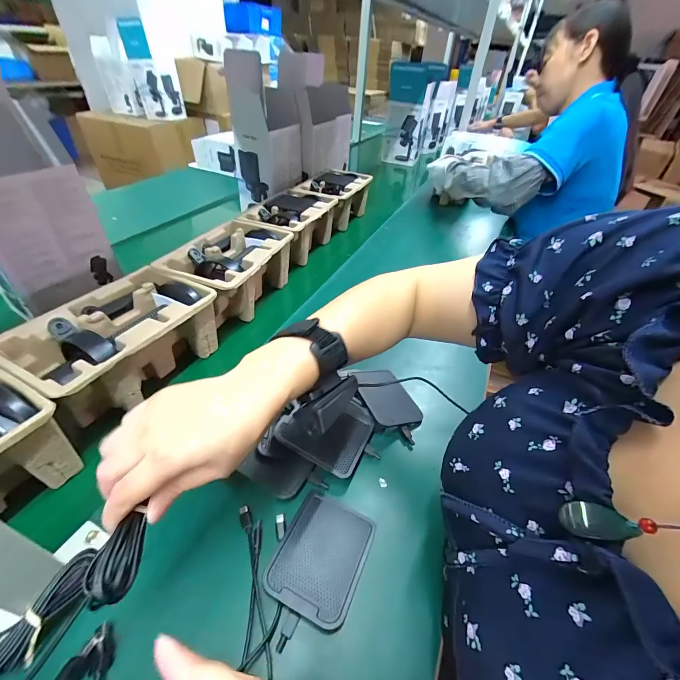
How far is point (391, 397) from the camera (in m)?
0.463
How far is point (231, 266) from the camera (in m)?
0.571
